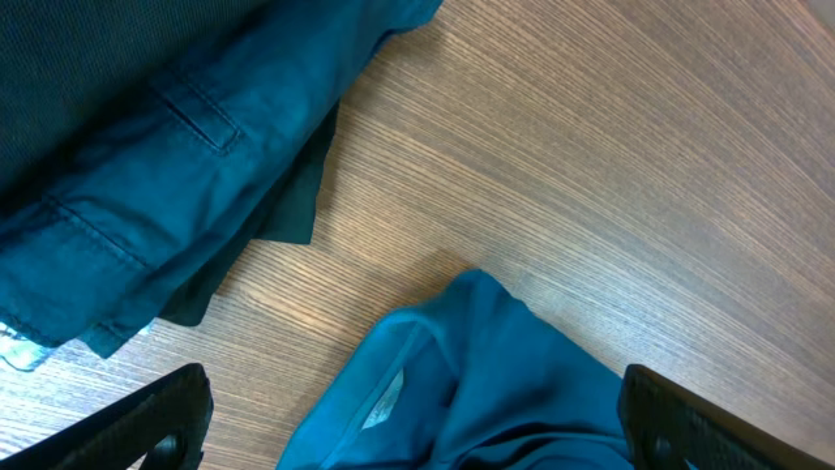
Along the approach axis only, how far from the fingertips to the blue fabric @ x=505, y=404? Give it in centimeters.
12.6 centimeters.

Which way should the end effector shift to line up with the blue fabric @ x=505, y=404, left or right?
Right.

